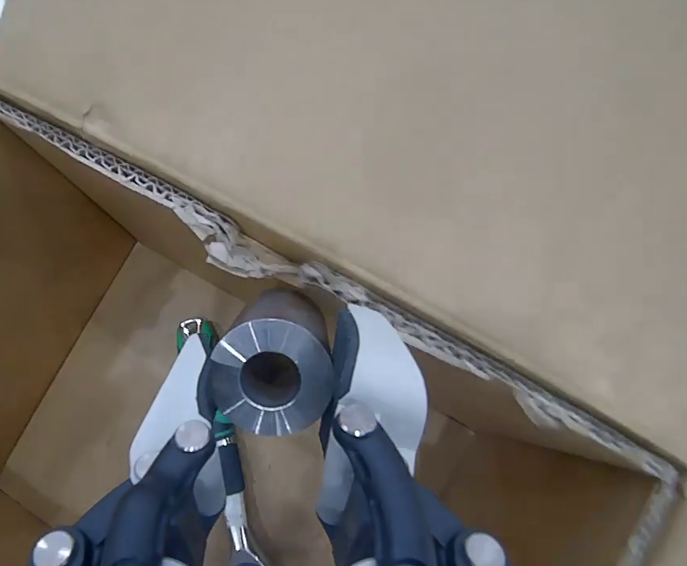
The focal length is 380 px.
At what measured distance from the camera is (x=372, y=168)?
130mm

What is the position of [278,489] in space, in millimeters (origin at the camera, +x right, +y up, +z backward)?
(-45, -145, -250)

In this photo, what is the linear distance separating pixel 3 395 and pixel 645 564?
0.330 m

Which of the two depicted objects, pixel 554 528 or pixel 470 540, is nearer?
pixel 470 540

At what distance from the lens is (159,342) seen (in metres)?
0.264

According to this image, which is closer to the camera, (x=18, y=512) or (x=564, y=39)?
(x=564, y=39)

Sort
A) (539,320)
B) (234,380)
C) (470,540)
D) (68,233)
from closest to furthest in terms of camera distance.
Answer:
(470,540) → (234,380) → (539,320) → (68,233)

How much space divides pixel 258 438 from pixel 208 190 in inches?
7.45

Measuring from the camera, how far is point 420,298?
131 millimetres

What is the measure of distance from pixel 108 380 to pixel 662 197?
31.4cm

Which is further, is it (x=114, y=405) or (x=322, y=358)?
(x=114, y=405)

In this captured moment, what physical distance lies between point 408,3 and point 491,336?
109 mm

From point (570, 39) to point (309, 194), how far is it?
92 mm

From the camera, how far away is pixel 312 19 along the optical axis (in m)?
0.129

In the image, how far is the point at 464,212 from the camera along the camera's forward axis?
0.425ft

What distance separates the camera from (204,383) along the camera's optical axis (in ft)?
0.319

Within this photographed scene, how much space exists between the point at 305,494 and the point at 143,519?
0.715 ft

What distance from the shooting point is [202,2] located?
0.130m

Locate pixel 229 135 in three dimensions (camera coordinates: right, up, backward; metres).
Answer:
(-0.039, 0.049, -0.130)

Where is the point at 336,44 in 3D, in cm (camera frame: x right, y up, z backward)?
(-0.3, 7.6, -12.9)

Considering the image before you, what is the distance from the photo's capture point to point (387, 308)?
135mm

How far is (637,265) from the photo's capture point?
0.426ft

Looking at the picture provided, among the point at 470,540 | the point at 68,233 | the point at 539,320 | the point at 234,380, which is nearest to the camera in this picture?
the point at 470,540
